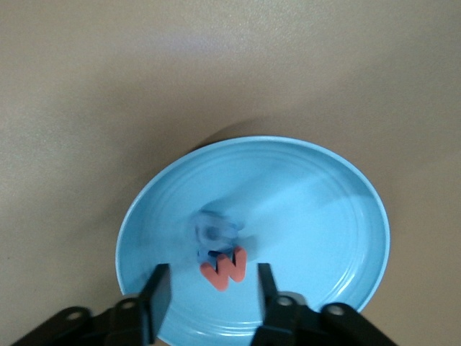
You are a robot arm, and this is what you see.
fingertip distance (the blue plate @ (310, 213)):
9 cm
